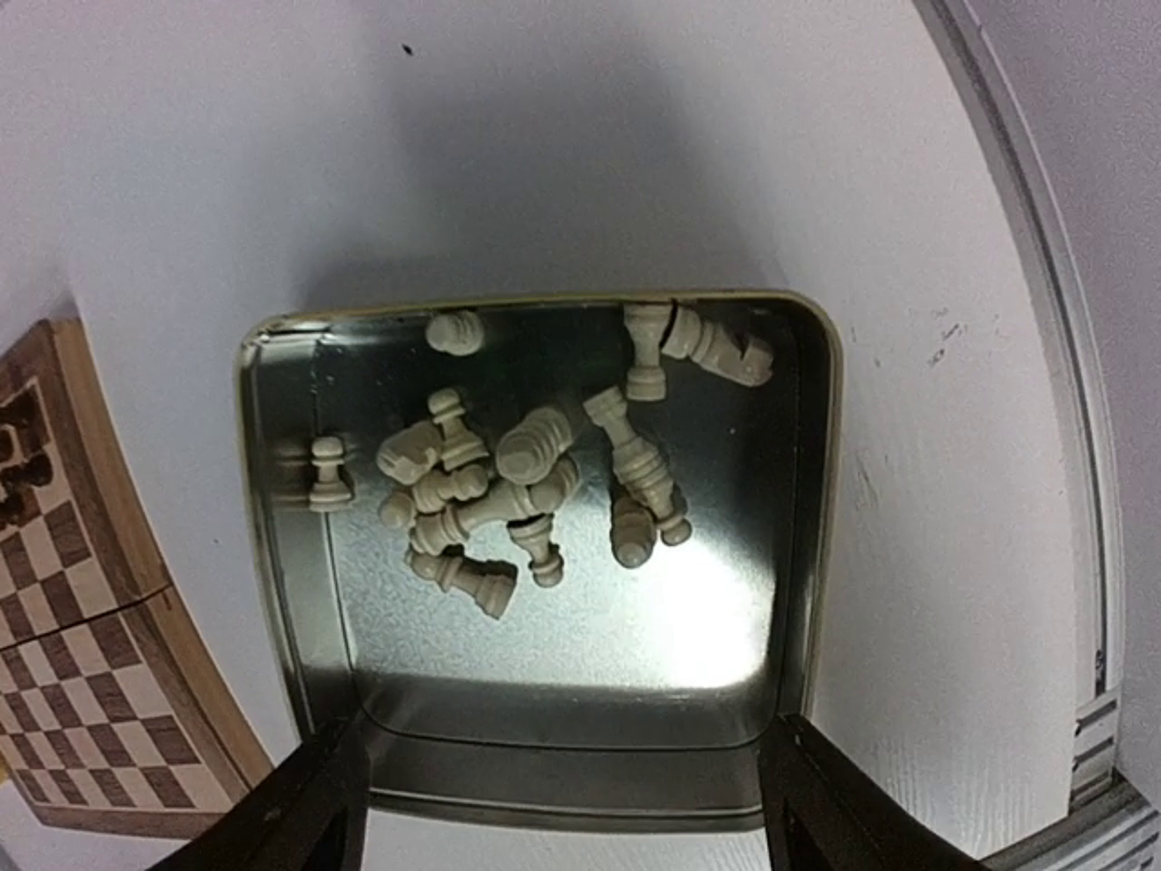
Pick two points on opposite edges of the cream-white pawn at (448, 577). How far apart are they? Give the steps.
Actual size ≈ 3.9 cm
Endpoints: (409, 565), (509, 597)
Size in the image = √((509 − 409)² + (597 − 565)²) = 105 px
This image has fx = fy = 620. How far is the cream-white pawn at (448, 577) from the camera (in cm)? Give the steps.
Distance from the camera = focal length × actual size ÷ size in the image = 620 × 3.9 ÷ 105 = 23.0 cm
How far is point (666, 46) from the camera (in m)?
0.198
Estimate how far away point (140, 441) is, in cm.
25.0
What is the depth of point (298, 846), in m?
0.070
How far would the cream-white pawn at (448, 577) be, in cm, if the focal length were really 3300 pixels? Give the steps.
Distance from the camera = focal length × actual size ÷ size in the image = 3300 × 3.9 ÷ 105 = 122.6 cm
